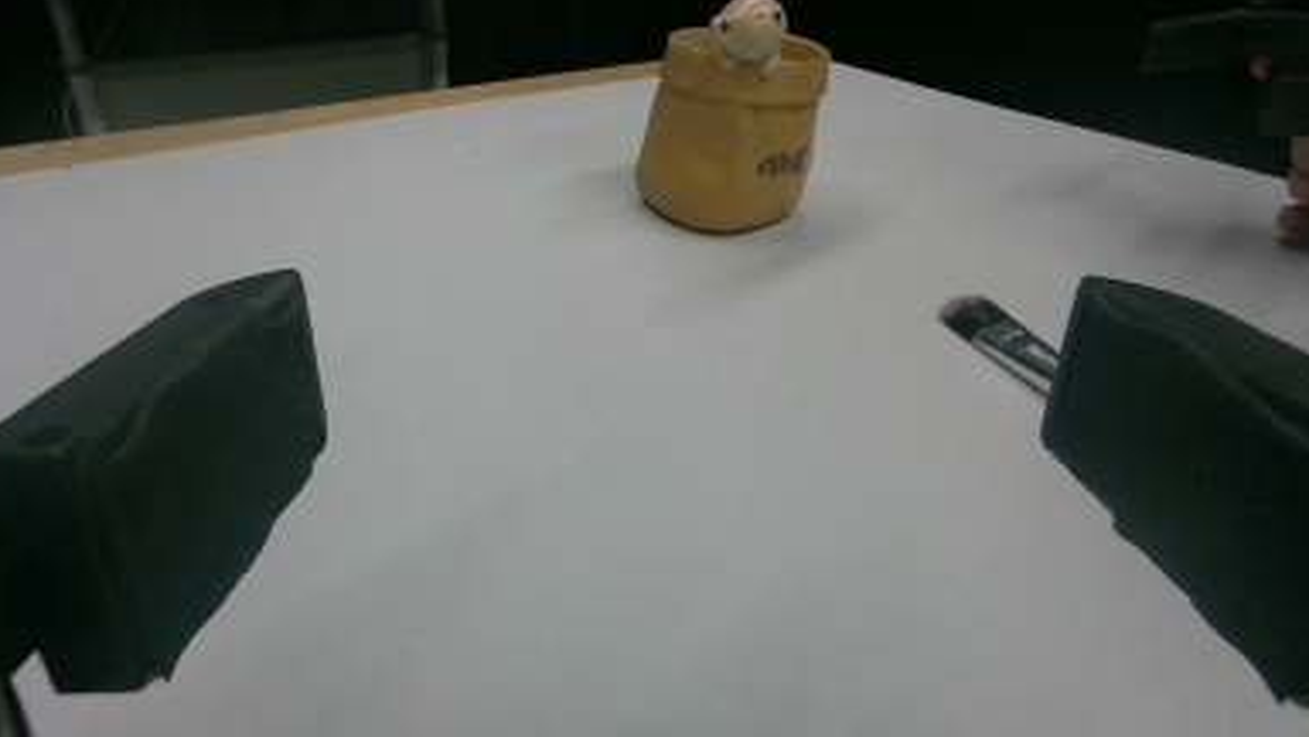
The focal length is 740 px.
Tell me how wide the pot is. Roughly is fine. The pot has a width of 8 centimeters.
